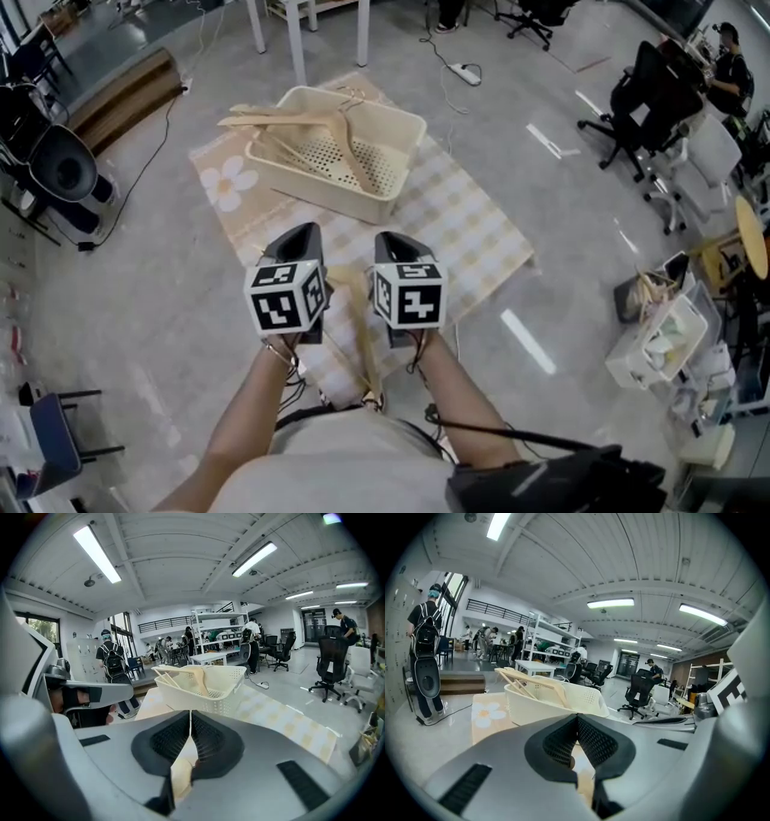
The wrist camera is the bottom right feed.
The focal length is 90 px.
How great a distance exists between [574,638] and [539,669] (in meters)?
2.497

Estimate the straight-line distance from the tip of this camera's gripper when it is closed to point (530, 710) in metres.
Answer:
0.219

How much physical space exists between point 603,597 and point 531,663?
2572 millimetres

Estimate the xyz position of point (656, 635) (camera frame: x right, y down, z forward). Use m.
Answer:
(3.646, -1.506, 3.249)

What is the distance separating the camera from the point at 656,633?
3.097 metres

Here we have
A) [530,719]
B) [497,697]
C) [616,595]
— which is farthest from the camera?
[616,595]

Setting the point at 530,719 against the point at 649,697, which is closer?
the point at 530,719

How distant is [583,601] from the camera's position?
2515mm

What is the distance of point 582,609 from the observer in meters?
3.088

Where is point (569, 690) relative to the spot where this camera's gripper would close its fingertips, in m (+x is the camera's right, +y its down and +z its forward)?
(-0.044, 0.064, 0.370)

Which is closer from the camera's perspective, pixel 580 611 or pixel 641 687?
pixel 641 687

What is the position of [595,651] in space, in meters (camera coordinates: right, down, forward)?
(1.135, -1.025, 5.488)

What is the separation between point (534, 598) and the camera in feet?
7.524

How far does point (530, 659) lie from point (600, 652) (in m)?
4.158

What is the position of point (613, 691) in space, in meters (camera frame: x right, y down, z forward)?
(1.563, 0.990, 3.689)

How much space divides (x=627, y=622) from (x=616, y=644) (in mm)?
1895

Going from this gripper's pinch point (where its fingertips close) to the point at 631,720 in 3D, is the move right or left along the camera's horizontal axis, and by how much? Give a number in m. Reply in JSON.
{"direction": "right", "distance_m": 1.199}

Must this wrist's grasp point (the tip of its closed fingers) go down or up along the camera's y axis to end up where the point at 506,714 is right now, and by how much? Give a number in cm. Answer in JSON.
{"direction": "down", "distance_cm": 14.4}

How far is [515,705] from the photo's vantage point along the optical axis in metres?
0.257

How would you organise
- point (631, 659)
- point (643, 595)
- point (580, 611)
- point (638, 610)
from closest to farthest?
point (643, 595)
point (638, 610)
point (580, 611)
point (631, 659)

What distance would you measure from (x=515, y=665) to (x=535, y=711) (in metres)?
2.046

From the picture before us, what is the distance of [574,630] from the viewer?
3.911 metres

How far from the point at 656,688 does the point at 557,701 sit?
8.439ft

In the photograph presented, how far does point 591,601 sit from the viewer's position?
6.607 feet

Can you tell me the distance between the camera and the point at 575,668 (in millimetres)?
2583

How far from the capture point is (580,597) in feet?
7.831

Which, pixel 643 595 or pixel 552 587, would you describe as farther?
pixel 552 587
